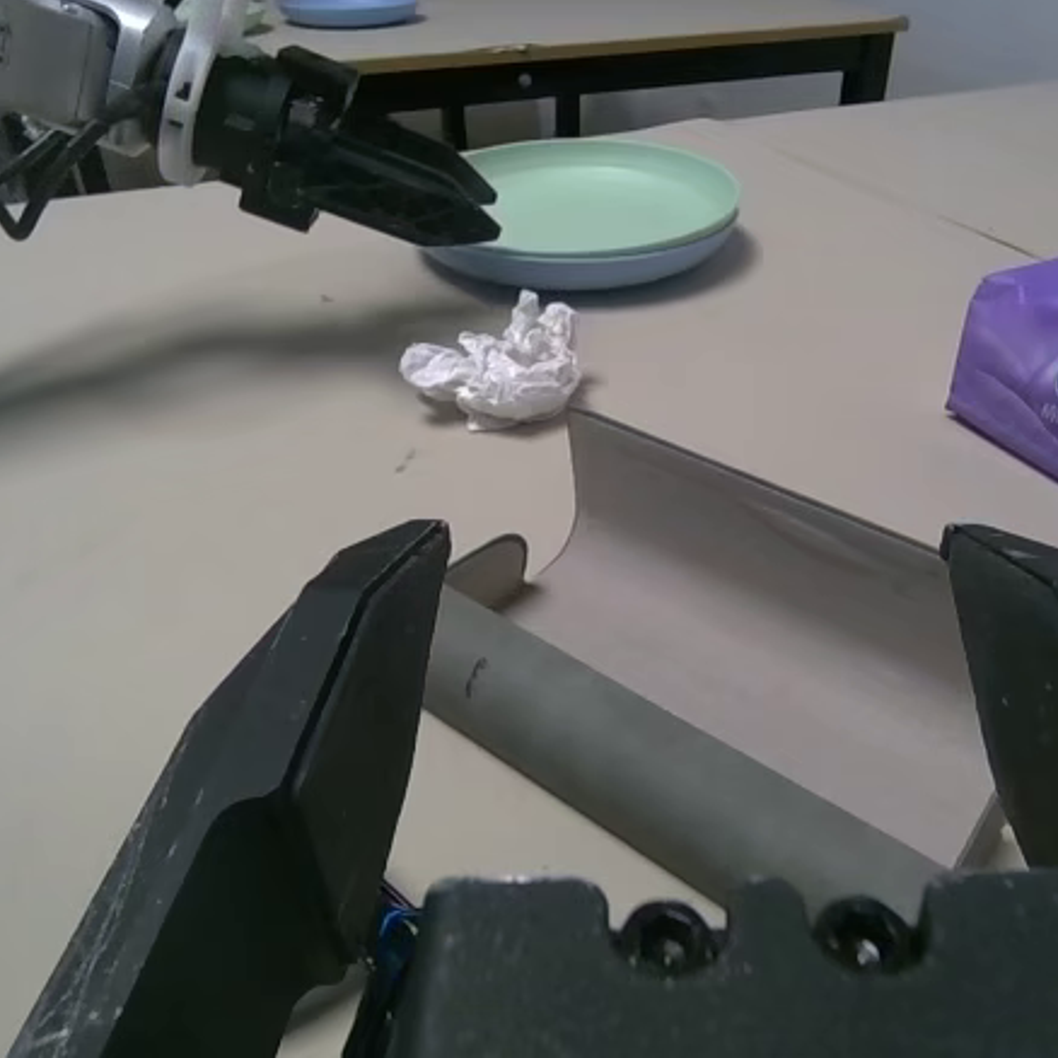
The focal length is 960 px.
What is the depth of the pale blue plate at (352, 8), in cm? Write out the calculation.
Real size ~ 18.0 cm
Edges: (281, 8), (416, 8)
Size in pixels = 416 - 281 = 135 px
Depth = focal length * real size / size in pixels = 960 * 18.0 / 135 = 128.0 cm
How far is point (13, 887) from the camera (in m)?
0.207
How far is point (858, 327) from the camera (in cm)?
47.4
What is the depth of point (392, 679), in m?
0.103
